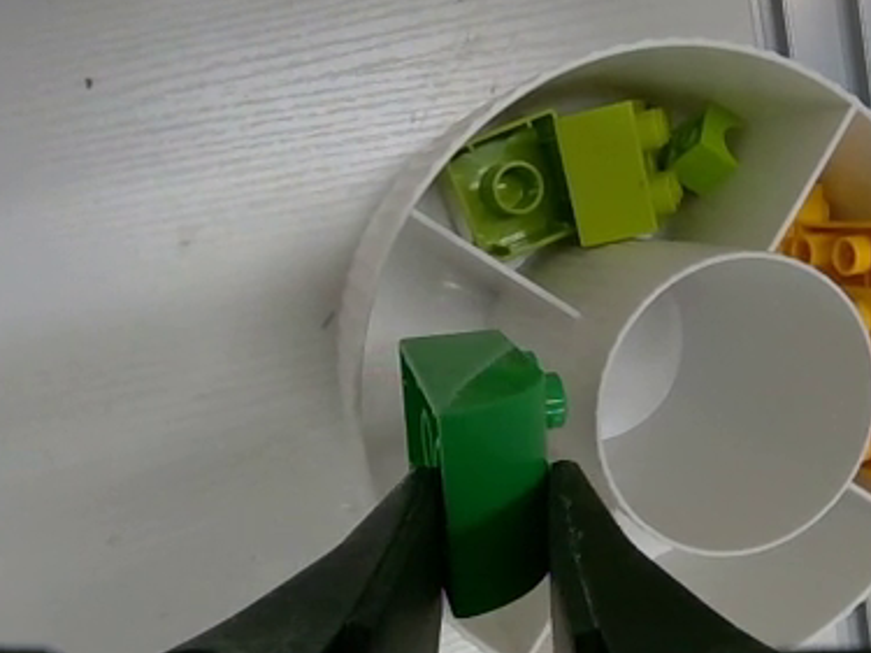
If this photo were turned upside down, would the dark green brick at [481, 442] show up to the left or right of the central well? right
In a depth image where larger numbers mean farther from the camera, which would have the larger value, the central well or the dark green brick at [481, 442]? the central well
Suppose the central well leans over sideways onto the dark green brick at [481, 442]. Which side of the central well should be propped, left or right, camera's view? left
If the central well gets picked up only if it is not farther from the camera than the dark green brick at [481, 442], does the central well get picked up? no
